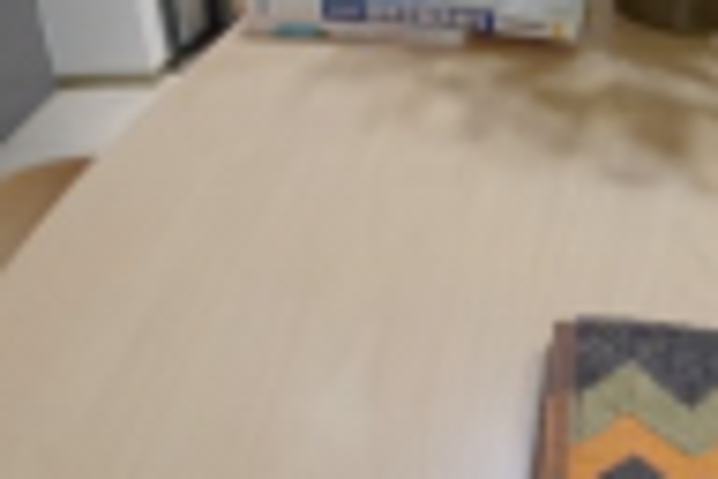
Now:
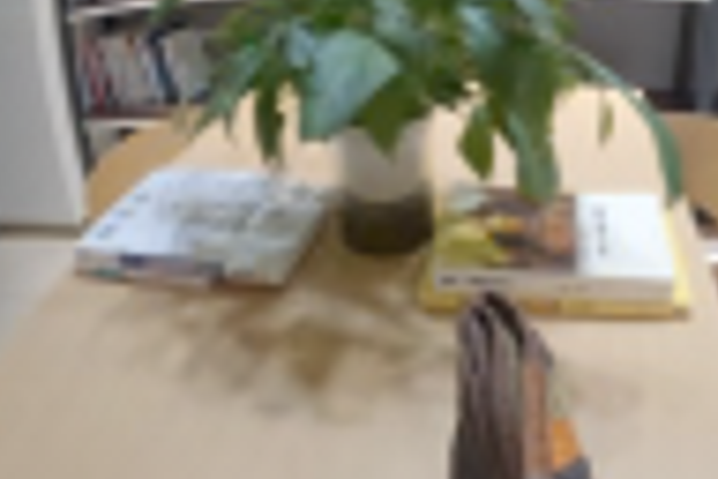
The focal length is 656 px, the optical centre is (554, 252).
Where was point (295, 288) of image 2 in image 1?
[588, 50]
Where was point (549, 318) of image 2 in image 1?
out of view
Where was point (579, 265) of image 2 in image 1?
out of view
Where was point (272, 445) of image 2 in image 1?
[649, 220]
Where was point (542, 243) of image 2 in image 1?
out of view
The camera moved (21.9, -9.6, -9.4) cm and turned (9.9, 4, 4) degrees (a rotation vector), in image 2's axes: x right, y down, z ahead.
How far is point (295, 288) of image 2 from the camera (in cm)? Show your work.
Same point in image 1: (588, 50)
Lens distortion: too large to triangulate
Estimated depth ≈ 56.5 cm
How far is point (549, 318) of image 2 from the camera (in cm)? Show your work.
Same point in image 1: out of view, so can't triangulate
Estimated depth ≈ 55.4 cm
